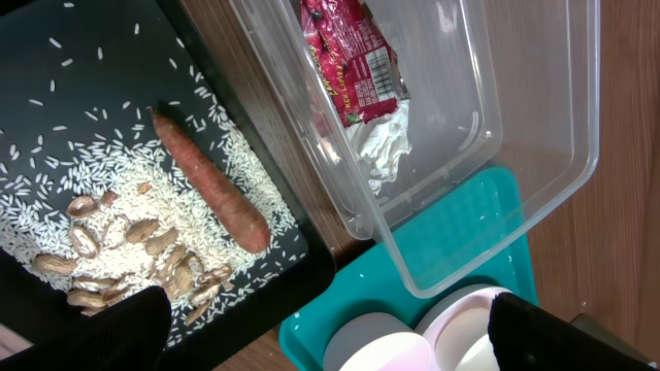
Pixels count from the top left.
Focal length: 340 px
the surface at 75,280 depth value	0.24 m.
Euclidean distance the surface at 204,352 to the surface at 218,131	0.19 m.
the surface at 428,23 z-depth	0.28 m.
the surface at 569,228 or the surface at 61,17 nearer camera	The surface at 61,17.
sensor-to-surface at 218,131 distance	0.24 m.
